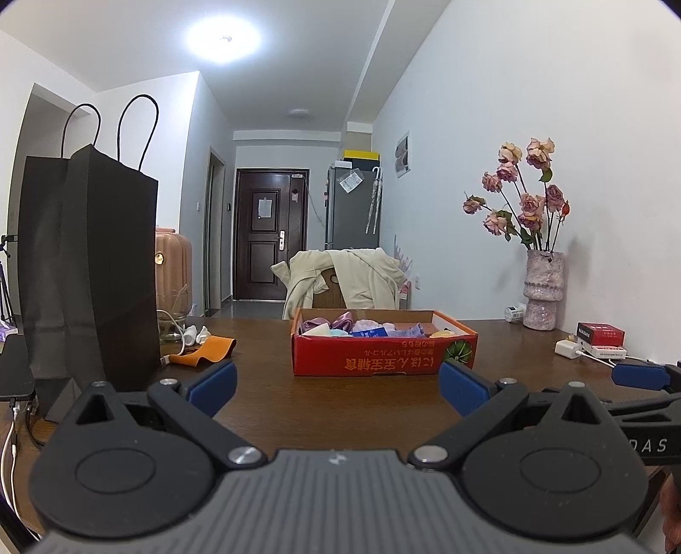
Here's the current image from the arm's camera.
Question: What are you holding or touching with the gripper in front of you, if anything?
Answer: My gripper is open and isn't holding anything.

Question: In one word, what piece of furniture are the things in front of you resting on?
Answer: Table

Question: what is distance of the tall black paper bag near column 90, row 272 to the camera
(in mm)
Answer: The depth is 249 mm.

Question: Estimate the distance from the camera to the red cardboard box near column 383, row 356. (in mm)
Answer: It's roughly 507 mm from the lens.

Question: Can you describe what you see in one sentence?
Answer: A brown table in a white-walled room holds an open red box full of assorted items, a tall black bag and a vase of pink flowers, with a dark door in the background and my black gripper in front.

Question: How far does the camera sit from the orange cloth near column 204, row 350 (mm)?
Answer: The camera is 557 mm from the orange cloth near column 204, row 350.

